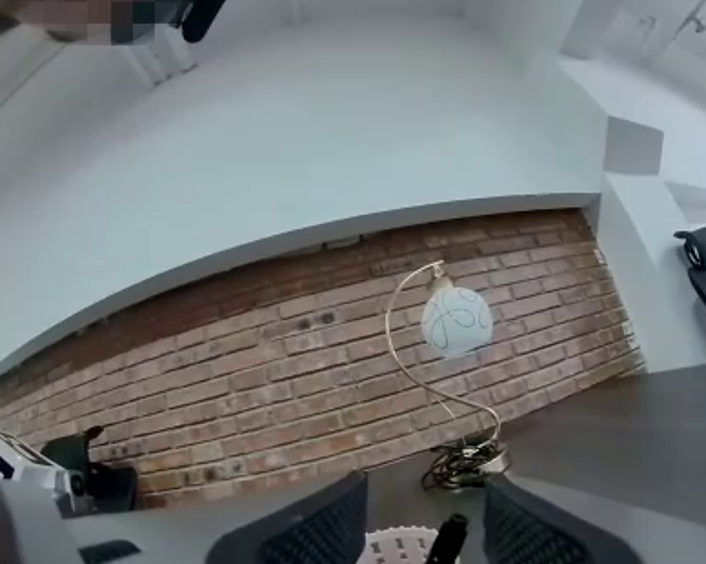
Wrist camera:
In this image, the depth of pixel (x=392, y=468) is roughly 58 cm.
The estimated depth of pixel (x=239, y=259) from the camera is 87 cm.
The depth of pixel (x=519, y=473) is 29 cm.
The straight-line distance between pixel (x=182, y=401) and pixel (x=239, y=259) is 47 cm.
